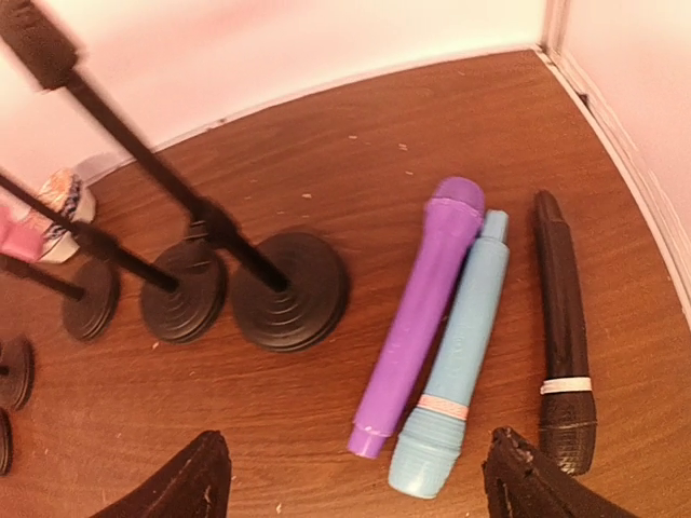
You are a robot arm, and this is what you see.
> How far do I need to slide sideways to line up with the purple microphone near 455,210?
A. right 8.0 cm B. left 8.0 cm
A
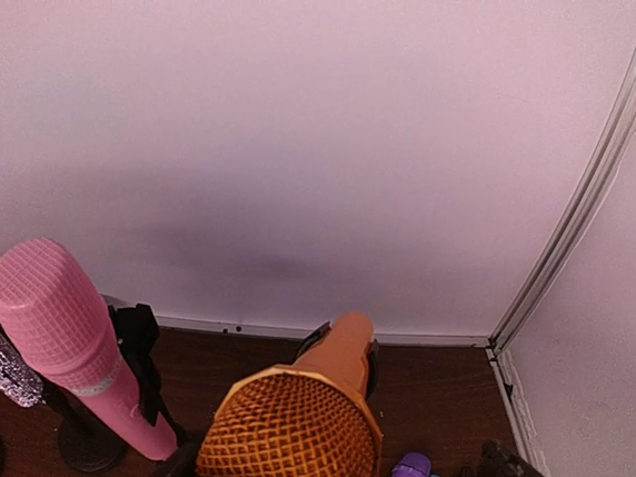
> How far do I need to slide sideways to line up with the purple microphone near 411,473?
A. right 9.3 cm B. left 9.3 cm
A
